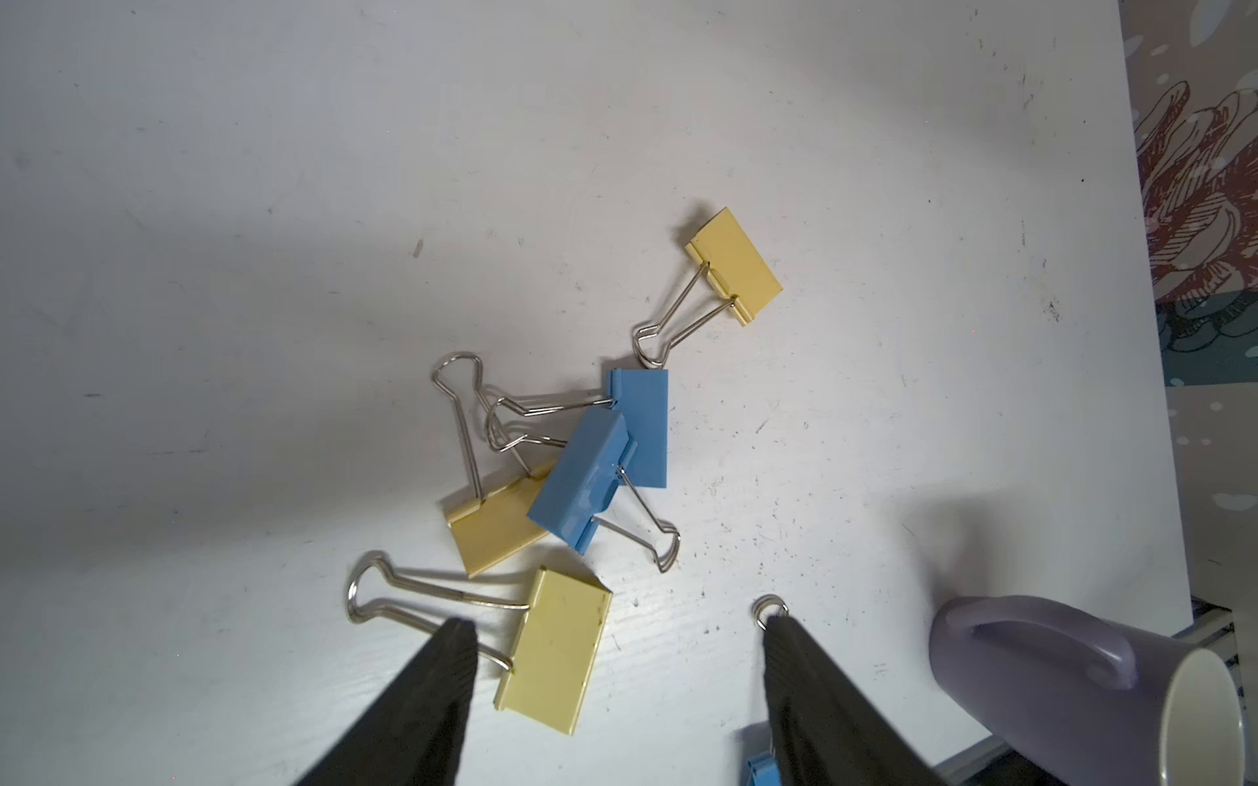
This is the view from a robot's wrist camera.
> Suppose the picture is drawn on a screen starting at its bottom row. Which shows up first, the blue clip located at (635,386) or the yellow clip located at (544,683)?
The yellow clip.
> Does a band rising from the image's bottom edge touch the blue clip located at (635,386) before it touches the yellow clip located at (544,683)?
No.
